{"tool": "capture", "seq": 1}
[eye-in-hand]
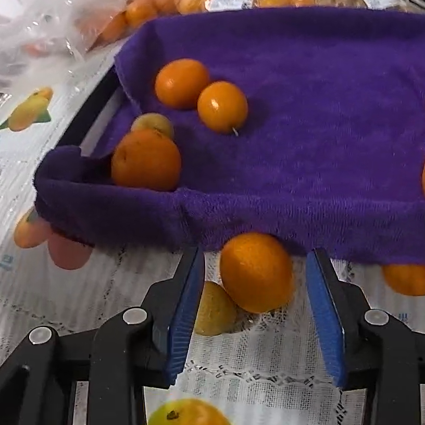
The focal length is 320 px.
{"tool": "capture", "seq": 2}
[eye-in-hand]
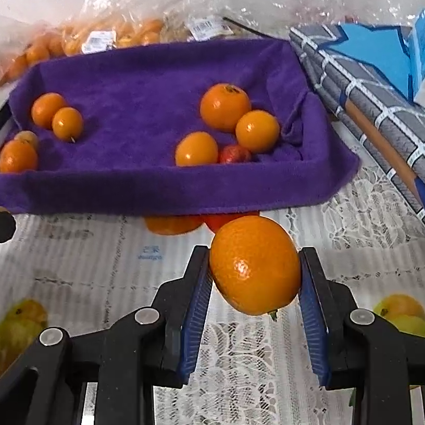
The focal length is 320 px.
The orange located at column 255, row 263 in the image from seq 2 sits 4 inches from the camera.
